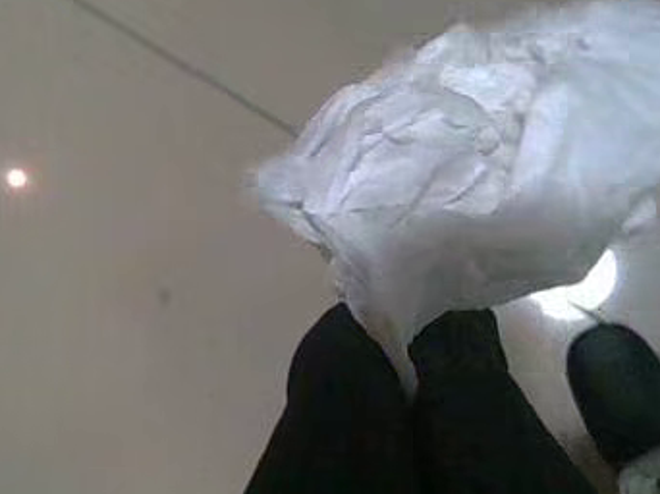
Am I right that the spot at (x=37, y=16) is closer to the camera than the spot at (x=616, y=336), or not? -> No.
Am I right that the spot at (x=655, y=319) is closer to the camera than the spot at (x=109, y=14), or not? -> Yes.
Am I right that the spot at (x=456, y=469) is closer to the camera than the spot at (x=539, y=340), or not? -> Yes.
